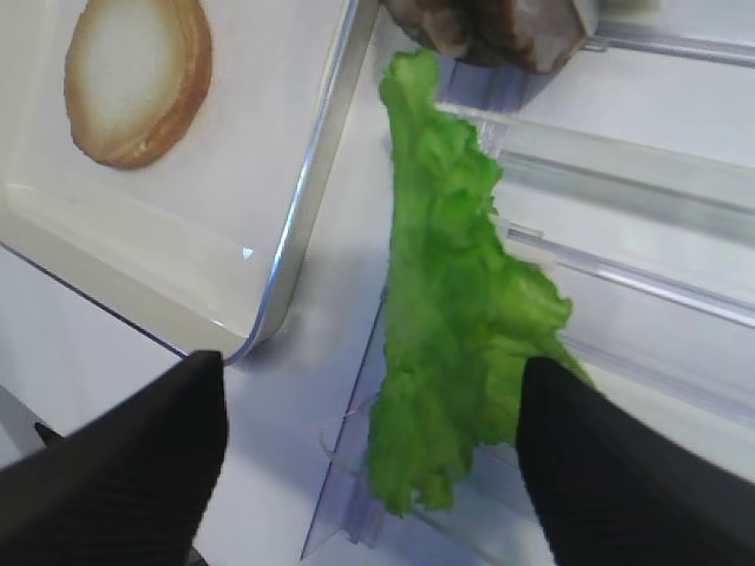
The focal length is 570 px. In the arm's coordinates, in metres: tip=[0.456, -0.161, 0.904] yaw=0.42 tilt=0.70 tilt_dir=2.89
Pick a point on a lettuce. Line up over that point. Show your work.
Lettuce: pixel (470, 311)
Where the gripper would land: (417, 372)
Offset right in the image ≈ 0.018 m
Offset up in the image ≈ 0.015 m
Image right, in the arm's axes = (cos(yaw), sin(yaw)) = (cos(0.42), sin(0.42)) = (0.913, 0.408)
Image up, in the arm's axes = (-sin(yaw), cos(yaw)) = (-0.408, 0.913)
Move = offset right × image right + offset up × image up = 0.018 × (0.913, 0.408) + 0.015 × (-0.408, 0.913) = (0.010, 0.021) m
Goal = tip + move = (0.456, -0.161) + (0.010, 0.021) = (0.466, -0.140) m
Distance to move = √(0.010² + 0.021²) = 0.023 m
Lined up before moving (within 0.02 m)? 0.023 ≥ 0.02, so no
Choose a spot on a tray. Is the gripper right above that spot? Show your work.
Tray: pixel (186, 244)
Where the gripper would land: (417, 372)
Offset right in the image ≈ -0.165 m
Offset up in the image ≈ 0.041 m
Image right, in the arm's axes = (cos(yaw), sin(yaw)) = (cos(0.42), sin(0.42)) = (0.913, 0.408)
Image up, in the arm's axes = (-sin(yaw), cos(yaw)) = (-0.408, 0.913)
Move = offset right × image right + offset up × image up = -0.165 × (0.913, 0.408) + 0.041 × (-0.408, 0.913) = (-0.167, -0.030) m
Goal = tip + move = (0.456, -0.161) + (-0.167, -0.030) = (0.289, -0.191) m
Distance to move = √((-0.167)² + (-0.030)²) = 0.170 m
Lined up (within 0.02 m)? 0.170 ≥ 0.02, so no
